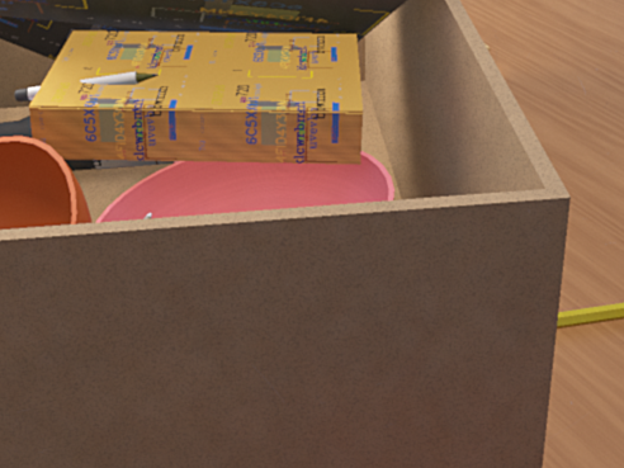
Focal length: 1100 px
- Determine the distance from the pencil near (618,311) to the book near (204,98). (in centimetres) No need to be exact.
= 30
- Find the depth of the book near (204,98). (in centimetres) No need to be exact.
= 66
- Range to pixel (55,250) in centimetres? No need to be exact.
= 43
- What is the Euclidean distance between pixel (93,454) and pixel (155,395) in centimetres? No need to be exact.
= 4
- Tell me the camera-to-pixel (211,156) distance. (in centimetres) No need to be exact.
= 66
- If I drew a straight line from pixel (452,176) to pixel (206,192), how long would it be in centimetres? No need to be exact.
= 17
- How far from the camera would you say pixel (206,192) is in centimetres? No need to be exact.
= 72
